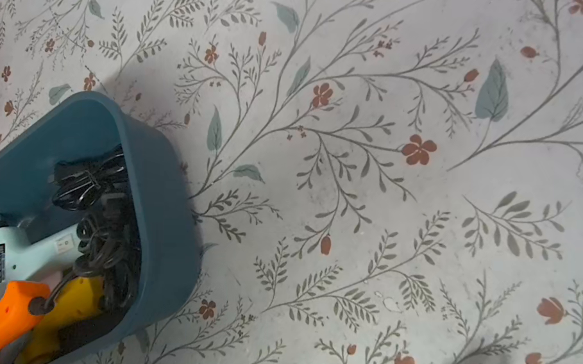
Relative to the camera, the teal storage box near (158, 185) sits at a depth of 29.6cm.
A string stretched from the spot at (26, 264) to the teal storage box near (158, 185) would measure 13.5cm.
As the crow flies, the spot at (408, 47) to the spot at (295, 180) is 10.9cm.
Taking depth into account, the spot at (280, 339) and the spot at (1, 327) are 18.7cm apart.
The distance separating the spot at (567, 309) and the spot at (562, 36) is roughly 13.5cm.
